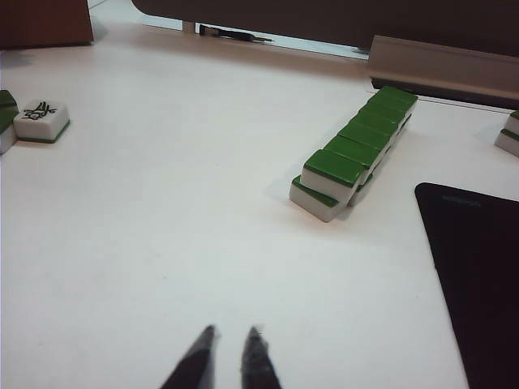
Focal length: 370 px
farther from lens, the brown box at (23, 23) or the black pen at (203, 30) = black pen
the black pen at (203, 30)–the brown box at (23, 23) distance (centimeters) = 28.4
